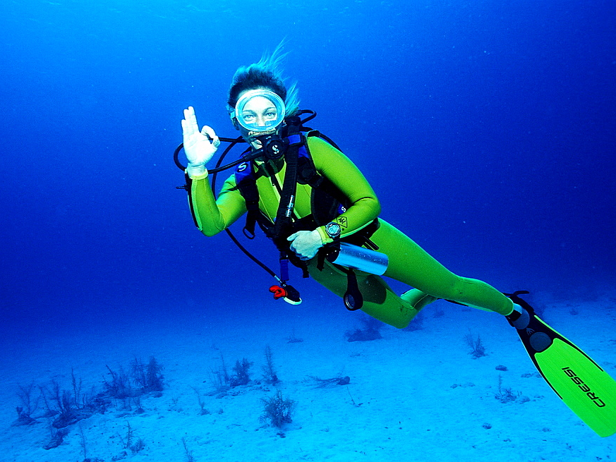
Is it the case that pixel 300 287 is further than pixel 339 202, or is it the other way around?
pixel 300 287

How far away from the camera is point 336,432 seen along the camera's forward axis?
625cm

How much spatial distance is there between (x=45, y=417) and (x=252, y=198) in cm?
1091

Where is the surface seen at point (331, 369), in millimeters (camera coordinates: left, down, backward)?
(-714, 4081, -9821)

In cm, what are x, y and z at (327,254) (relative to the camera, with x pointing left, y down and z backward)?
(-15, 18, -248)

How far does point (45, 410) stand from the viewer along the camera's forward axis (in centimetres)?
991

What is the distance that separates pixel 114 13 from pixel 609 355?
62.6 meters

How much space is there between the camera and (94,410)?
9.02 m

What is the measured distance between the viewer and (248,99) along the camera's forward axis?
259 centimetres

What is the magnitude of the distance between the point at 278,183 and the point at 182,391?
30.5 feet

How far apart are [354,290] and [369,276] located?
87 centimetres

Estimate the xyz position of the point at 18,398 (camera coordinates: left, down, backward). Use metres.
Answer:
(9.88, 5.74, -11.56)

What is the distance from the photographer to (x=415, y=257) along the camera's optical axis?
10.3ft

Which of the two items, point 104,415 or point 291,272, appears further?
point 291,272

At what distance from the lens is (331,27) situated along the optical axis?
5869cm

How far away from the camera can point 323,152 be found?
2616 mm

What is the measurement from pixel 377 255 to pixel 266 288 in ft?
185

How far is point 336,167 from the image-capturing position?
103 inches

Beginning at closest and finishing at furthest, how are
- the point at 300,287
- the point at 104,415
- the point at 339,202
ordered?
the point at 339,202 < the point at 104,415 < the point at 300,287

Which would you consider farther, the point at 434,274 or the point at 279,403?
the point at 279,403

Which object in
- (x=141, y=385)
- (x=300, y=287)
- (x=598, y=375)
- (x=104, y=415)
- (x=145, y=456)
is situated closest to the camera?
(x=598, y=375)

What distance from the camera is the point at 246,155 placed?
2437 millimetres

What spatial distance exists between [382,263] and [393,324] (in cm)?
159
